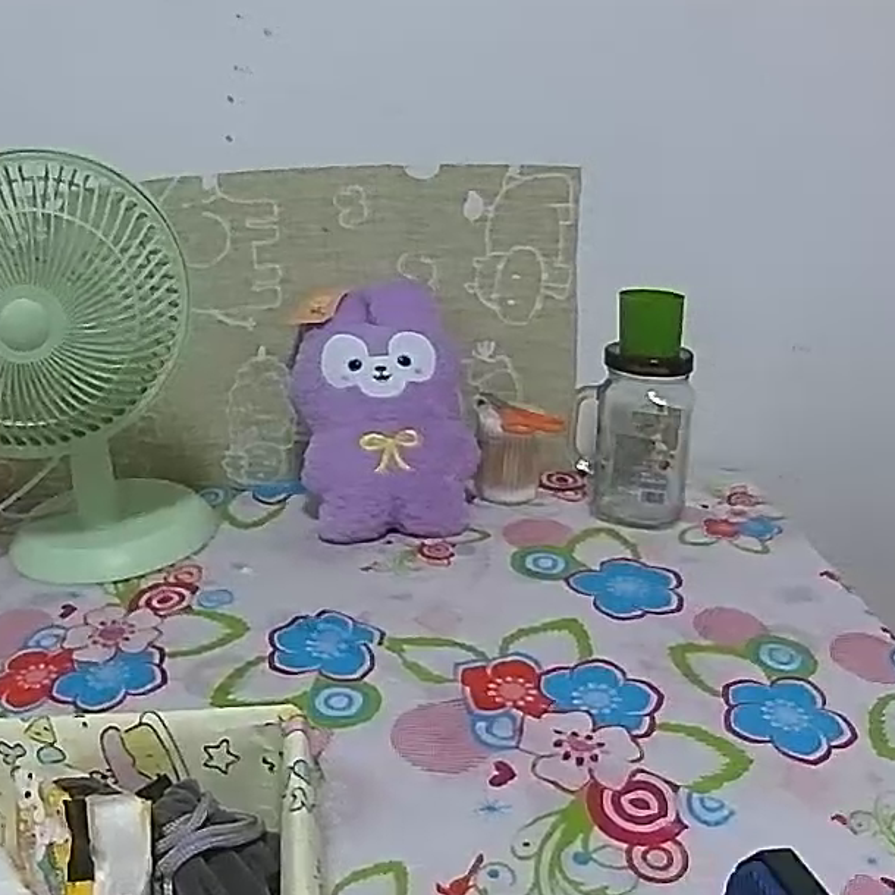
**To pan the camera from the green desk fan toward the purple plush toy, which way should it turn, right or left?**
right

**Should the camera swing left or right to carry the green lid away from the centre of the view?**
left

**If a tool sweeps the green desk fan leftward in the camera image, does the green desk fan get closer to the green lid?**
no

